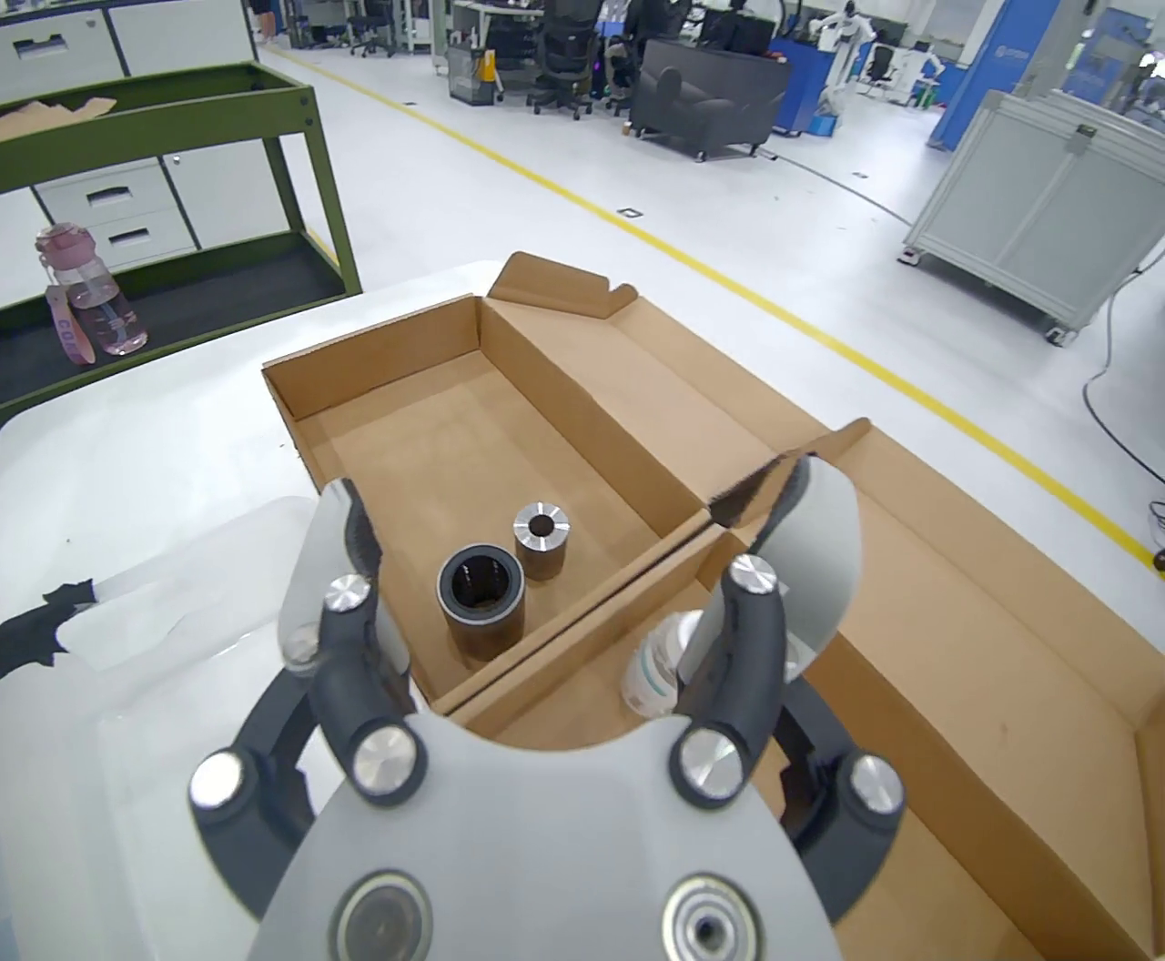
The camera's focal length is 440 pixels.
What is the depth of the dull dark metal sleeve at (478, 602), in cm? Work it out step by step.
Physical size ≈ 4.9 cm
Edge pixels: (439, 602), (524, 602)
Size in the image = 524 − 439 = 85 px
Depth = focal length × physical size / size in the image = 440 × 4.9 / 85 = 25.4 cm
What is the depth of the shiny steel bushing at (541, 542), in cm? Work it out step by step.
Physical size ≈ 5.9 cm
Edge pixels: (541, 502), (541, 581)
Size in the image = 581 − 502 = 79 px
Depth = focal length × physical size / size in the image = 440 × 5.9 / 79 = 32.9 cm
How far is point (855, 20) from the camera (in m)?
4.317
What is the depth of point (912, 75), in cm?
518.5
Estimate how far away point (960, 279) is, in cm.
247.5
